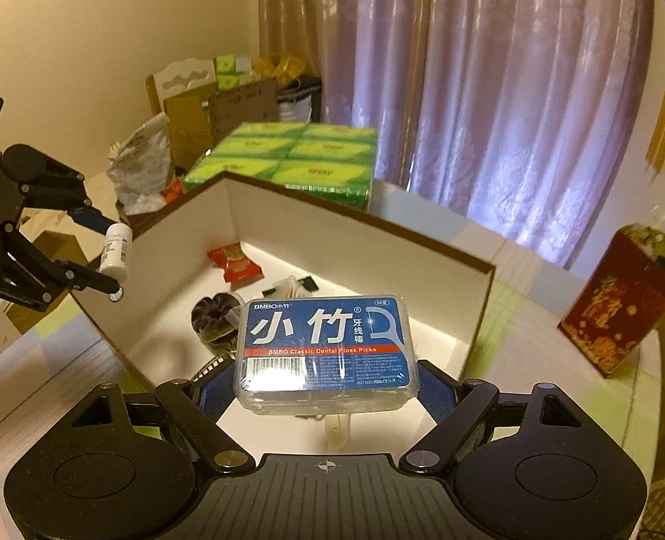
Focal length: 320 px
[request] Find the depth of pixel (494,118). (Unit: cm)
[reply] About 110.1 cm.
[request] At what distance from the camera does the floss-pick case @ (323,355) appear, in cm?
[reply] About 12.7 cm.
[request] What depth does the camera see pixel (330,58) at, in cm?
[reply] About 133.3 cm.
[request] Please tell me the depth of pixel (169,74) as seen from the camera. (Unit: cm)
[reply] About 109.2 cm.
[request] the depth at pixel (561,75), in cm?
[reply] About 79.9 cm.
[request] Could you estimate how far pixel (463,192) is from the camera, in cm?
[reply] About 137.5 cm.
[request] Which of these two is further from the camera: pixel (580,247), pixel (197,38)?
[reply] Pixel (197,38).
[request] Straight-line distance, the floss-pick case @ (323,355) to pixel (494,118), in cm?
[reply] About 134.3 cm.
